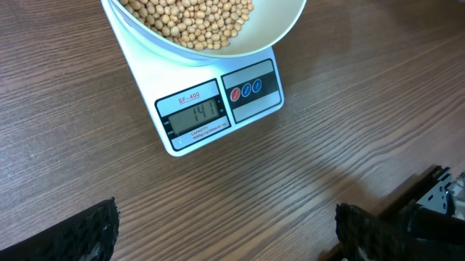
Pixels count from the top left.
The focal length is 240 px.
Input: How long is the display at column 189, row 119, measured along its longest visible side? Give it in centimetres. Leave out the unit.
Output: 5.0
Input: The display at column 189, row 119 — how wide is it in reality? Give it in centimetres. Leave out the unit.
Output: 2.0
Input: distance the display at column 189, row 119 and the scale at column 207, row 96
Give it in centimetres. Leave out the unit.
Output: 2.9
